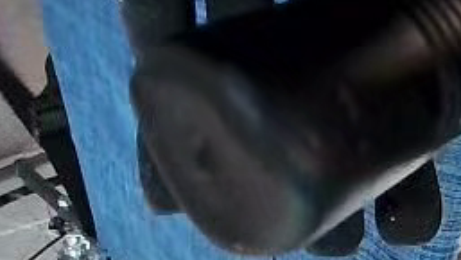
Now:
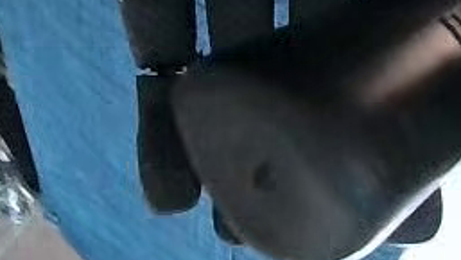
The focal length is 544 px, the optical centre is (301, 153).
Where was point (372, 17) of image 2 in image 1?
moved
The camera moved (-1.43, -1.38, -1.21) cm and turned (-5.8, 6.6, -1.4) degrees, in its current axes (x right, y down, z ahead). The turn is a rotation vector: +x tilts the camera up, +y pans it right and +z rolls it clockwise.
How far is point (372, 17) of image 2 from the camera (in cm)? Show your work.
In image 1: it moved, so can't triangulate
Depth ≈ 8.7 cm
